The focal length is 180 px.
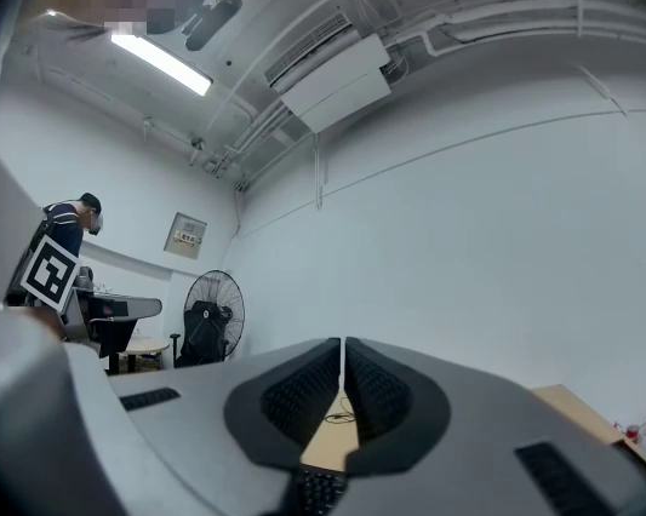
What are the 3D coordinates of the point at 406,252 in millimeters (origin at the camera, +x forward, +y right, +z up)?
(938, 461, 27)

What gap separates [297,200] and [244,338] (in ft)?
5.11

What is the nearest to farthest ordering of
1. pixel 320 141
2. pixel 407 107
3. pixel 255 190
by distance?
1. pixel 407 107
2. pixel 320 141
3. pixel 255 190

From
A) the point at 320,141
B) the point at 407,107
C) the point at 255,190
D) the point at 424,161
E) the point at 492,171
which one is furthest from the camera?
the point at 255,190

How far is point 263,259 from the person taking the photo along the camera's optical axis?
1.93 metres

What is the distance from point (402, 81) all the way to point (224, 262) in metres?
3.19

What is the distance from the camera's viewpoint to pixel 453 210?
808 mm

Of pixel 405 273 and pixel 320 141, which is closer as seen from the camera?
pixel 405 273

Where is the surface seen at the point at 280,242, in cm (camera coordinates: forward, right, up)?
(179.9, -42.6, 14.9)

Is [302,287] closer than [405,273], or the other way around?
[405,273]

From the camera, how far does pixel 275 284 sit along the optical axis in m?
1.66

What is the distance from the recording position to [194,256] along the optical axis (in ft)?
7.25

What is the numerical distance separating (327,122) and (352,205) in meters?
0.96

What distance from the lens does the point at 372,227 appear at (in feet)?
3.73

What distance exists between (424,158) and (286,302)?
4.941ft

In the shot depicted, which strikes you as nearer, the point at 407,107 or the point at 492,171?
the point at 492,171

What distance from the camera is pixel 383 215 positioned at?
3.620 ft

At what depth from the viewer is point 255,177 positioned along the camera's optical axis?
102.54 inches

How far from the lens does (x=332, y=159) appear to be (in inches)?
65.36

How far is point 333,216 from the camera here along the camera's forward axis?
1399 millimetres

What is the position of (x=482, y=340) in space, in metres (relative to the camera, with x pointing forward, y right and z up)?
(0.581, 0.677, -0.373)

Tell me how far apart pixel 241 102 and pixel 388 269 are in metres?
2.30

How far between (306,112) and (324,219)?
3.525 feet
